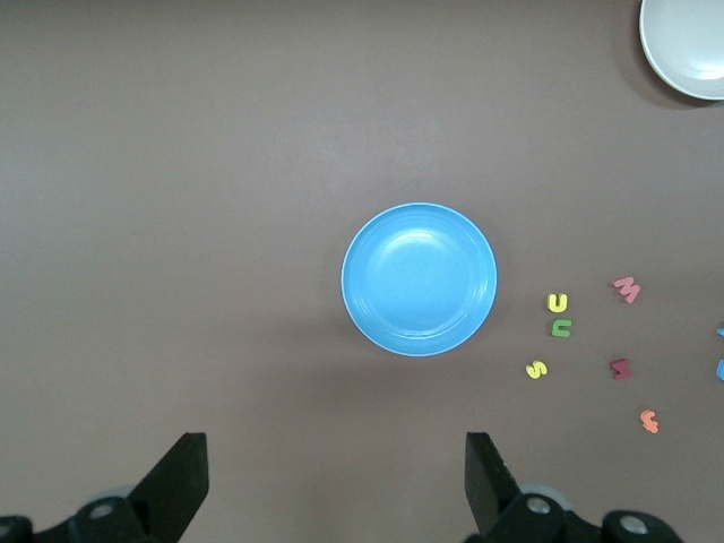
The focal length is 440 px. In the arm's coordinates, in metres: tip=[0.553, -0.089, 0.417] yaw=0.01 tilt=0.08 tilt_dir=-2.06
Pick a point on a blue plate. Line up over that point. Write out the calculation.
Blue plate: pixel (419, 268)
Where the gripper would land: (369, 275)
Error right in the picture ≈ 0.065 m
Error up in the picture ≈ 0.006 m
Picture right, in the arm's axes = (cos(yaw), sin(yaw)) = (cos(0.01), sin(0.01)) = (1.000, 0.010)
Picture up, in the arm's axes = (-sin(yaw), cos(yaw)) = (-0.010, 1.000)
Move = error right * picture right + error up * picture up = 0.065 * (1.000, 0.010) + 0.006 * (-0.010, 1.000) = (0.065, 0.007) m
Goal = tip + move = (0.553, -0.089) + (0.065, 0.007) = (0.618, -0.082) m
Length of the move = sqrt(0.065^2 + 0.007^2) = 0.065 m
Lined up before the move (within 0.02 m)? 0.065 >= 0.02, so no
